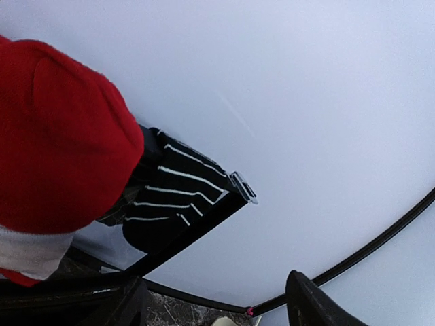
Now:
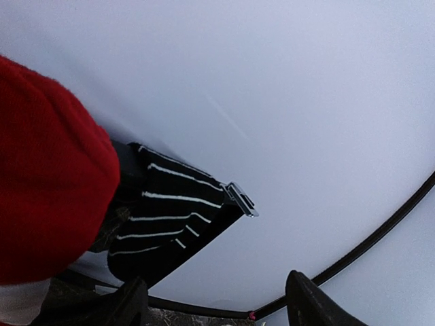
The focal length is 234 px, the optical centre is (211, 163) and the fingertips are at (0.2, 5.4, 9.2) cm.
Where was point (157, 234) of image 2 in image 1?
[167, 205]
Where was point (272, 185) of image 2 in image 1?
[274, 178]
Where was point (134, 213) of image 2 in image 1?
[150, 183]
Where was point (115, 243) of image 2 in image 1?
[132, 209]
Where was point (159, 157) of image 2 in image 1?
[173, 141]
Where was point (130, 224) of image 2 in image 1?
[145, 193]
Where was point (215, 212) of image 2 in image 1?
[217, 196]
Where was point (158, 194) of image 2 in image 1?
[171, 170]
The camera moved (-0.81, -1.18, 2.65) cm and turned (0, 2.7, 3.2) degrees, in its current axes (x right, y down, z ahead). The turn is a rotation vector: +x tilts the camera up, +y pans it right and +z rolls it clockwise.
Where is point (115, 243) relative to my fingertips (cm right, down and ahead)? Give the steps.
Same point in image 1: (132, 209)
Lens distortion: too large to triangulate
Depth: about 9.8 cm
Right of the camera: about -4.4 cm
Down from the camera: about 3.7 cm
Offset = (right, down, depth) - fingertips = (-4.4, 3.7, 9.8) - (0.2, 5.4, 9.2) = (-4.6, -1.7, 0.6) cm
Between the fingers? maybe
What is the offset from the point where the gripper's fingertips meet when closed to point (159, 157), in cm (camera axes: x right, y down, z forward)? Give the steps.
Same point in image 1: (173, 141)
Lens distortion: too large to triangulate
Depth: about 10.8 cm
Right of the camera = (x - centre x) * depth / focal length = (159 - 211) * 10.8 / 234 = -2.4 cm
Down from the camera = (y - centre y) * depth / focal length = (157 - 163) * 10.8 / 234 = -0.3 cm
Offset = (right, down, depth) - fingertips = (-2.4, -0.3, 10.8) - (0.2, 5.4, 9.2) = (-2.6, -5.7, 1.6) cm
Between the fingers? no
